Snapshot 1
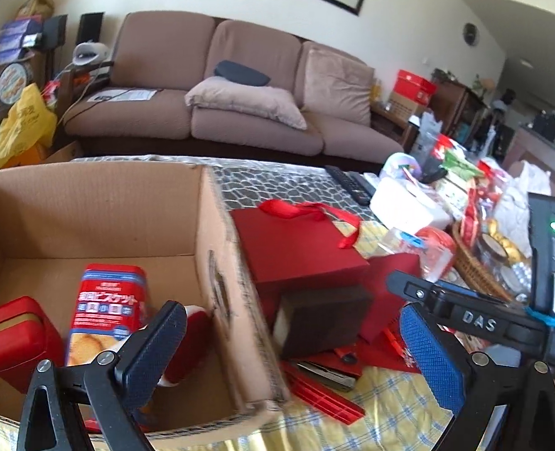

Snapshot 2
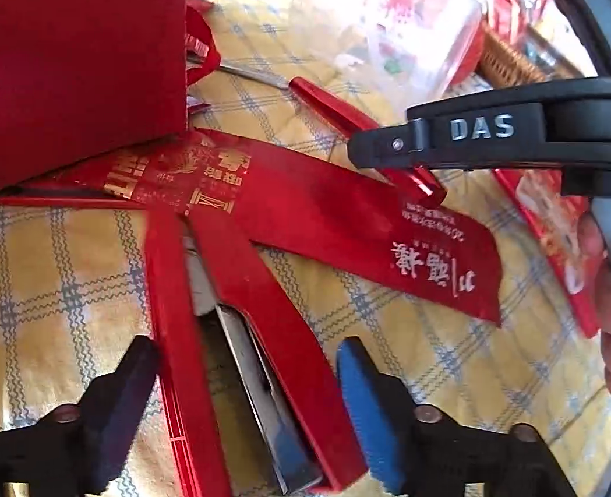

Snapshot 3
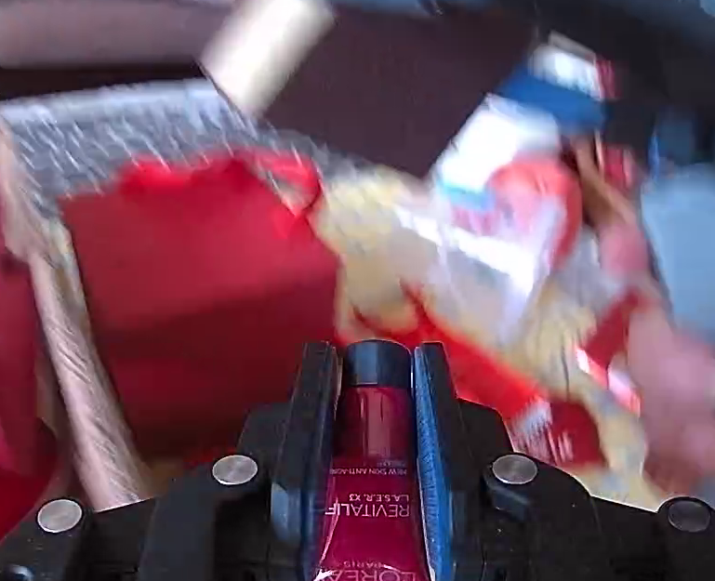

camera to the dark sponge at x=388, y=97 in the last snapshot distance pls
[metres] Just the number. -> 0.157
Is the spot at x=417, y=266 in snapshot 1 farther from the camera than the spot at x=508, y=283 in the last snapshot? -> No
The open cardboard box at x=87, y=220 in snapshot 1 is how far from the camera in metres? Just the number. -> 0.257
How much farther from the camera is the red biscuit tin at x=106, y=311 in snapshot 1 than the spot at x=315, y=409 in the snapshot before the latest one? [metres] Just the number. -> 0.061
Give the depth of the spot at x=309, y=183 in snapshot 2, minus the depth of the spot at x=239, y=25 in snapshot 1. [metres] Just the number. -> -1.080
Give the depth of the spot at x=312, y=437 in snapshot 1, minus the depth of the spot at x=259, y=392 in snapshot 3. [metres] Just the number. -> -0.117
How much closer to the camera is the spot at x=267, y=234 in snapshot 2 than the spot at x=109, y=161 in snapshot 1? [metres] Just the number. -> 0.073
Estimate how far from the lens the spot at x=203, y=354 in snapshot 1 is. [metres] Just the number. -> 0.242
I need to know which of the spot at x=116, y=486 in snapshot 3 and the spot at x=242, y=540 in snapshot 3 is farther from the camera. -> spot at x=116, y=486 in snapshot 3
